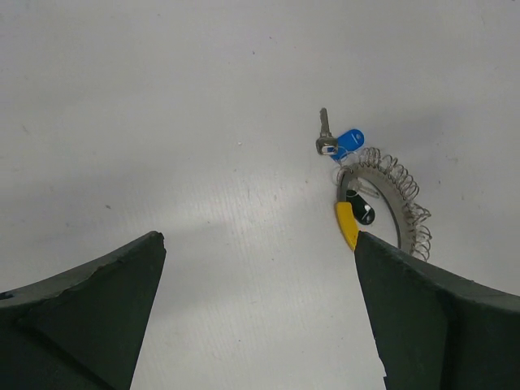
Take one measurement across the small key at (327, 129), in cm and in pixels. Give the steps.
True size ≈ 4.8 cm
Opposite edges: (327, 111), (327, 154)
Size in pixels = 154 - 111 = 43 px
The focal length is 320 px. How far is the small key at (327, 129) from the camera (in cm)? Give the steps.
Depth = focal length * true size / size in pixels = 320 * 4.8 / 43 = 35.7 cm
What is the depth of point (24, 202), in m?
0.257
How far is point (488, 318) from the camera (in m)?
0.061
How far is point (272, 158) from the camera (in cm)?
32.5
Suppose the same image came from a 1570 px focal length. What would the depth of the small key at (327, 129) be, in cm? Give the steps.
Depth = focal length * true size / size in pixels = 1570 * 4.8 / 43 = 175.3 cm
